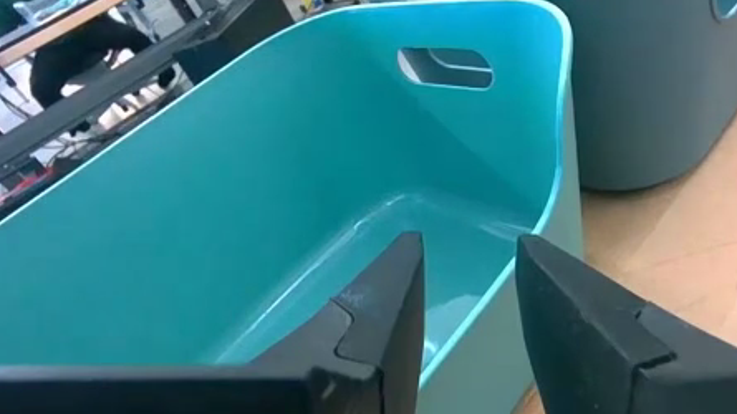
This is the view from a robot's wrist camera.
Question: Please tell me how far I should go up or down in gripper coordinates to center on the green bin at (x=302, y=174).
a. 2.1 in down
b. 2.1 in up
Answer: a

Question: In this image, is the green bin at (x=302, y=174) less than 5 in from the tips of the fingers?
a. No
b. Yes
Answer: a

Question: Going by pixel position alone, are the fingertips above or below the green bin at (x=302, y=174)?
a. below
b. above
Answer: a

